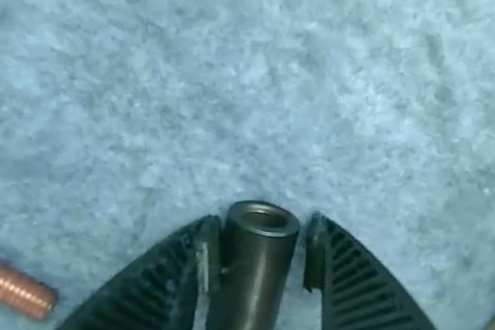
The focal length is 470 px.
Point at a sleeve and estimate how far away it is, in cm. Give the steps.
Location: (248, 293)
Opposite edges: (221, 269), (286, 286)
Size in the image = sqrt((286 - 221)^2 + (286 - 269)^2) = 67 px
Physical size ≈ 1.6 cm
Depth = focal length * physical size / size in the image = 470 * 1.6 / 67 = 11.2 cm
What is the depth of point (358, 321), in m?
0.089
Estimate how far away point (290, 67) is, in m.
0.109
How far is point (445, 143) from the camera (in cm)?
11.5
